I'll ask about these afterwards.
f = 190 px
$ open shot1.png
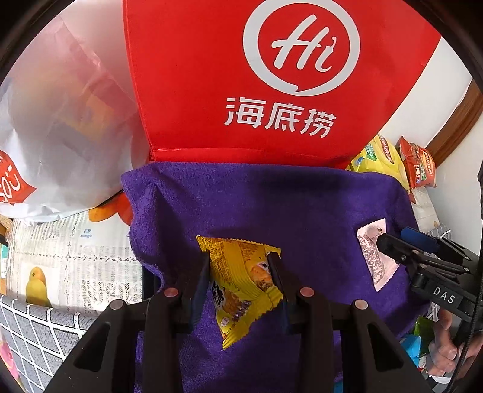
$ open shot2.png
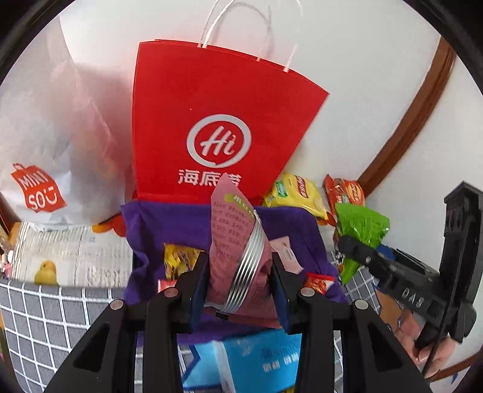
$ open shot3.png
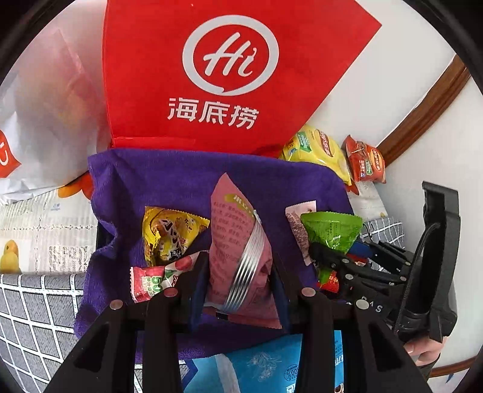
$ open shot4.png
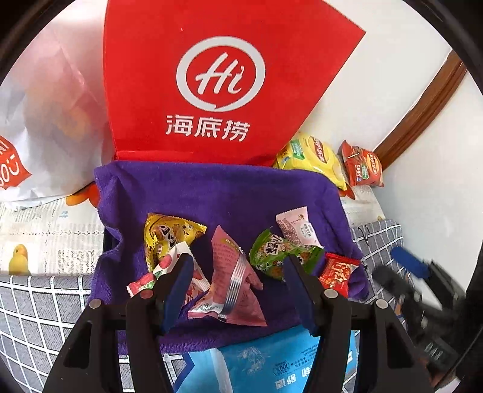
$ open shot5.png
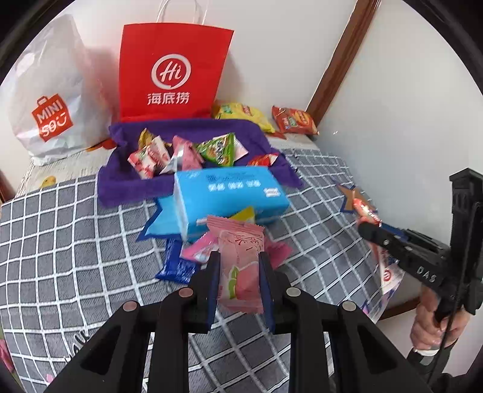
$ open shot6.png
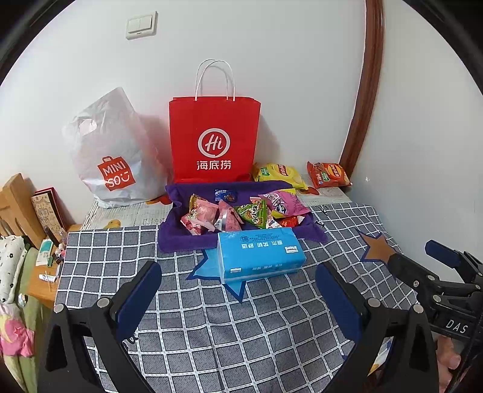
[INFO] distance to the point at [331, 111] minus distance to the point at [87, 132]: 28.3 centimetres
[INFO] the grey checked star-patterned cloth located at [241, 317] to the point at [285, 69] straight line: 65.5 centimetres
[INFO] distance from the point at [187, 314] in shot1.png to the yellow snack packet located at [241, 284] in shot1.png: 3.3 centimetres
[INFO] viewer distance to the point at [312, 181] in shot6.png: 66.0 centimetres
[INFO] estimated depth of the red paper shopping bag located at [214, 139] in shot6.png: 45.6 centimetres
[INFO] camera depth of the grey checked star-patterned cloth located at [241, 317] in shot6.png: 27.9 centimetres
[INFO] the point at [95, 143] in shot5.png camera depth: 31.2 centimetres
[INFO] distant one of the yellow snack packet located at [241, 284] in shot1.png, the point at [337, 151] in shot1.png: The point at [337, 151] in shot1.png
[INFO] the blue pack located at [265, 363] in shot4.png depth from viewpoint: 11.6 centimetres
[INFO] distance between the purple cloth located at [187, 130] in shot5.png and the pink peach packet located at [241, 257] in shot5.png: 38.5 centimetres
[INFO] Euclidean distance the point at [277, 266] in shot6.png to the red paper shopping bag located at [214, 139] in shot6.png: 34.2 centimetres
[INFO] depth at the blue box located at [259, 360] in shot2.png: 15.9 centimetres
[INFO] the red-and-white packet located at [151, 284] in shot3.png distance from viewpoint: 11.9 centimetres
